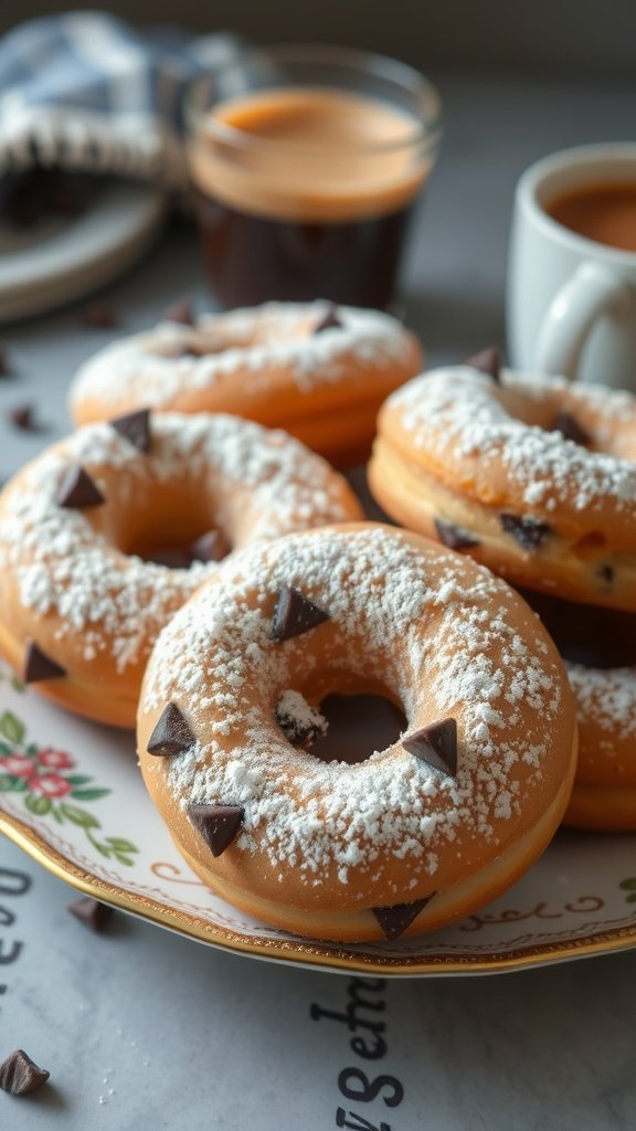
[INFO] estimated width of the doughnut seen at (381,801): 0.083m.
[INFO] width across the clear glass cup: 0.074m.
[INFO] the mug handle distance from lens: 0.464m.
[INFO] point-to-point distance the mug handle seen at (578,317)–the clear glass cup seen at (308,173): 0.107m.
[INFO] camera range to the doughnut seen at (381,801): 0.345m.
